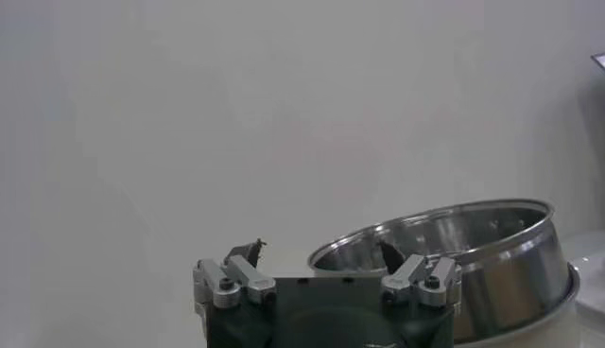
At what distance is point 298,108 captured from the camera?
695mm

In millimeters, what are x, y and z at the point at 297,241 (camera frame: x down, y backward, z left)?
(148, -699, 15)

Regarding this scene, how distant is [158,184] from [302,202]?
0.305 meters

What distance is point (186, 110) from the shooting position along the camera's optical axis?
0.644m

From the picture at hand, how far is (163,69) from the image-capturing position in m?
0.629

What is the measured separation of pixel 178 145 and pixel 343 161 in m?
0.362

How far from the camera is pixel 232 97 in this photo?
663 mm

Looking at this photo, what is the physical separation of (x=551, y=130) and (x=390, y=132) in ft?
1.527

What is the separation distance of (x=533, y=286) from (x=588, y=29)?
0.998 metres

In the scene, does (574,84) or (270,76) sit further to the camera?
(574,84)

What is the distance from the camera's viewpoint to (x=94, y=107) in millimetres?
603

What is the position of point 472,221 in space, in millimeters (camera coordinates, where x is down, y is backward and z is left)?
(71, -476, -259)

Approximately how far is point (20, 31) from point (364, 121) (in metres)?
0.701

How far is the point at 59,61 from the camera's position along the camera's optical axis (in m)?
0.587

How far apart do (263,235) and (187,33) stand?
453 millimetres

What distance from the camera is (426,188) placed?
75.7cm

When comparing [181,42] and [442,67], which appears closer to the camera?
[181,42]

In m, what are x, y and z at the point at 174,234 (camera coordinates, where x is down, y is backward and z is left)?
(0.123, -0.650, 0.272)

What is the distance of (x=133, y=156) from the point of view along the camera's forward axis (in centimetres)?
62.5

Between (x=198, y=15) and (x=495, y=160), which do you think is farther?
(x=495, y=160)

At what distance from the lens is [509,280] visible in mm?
264
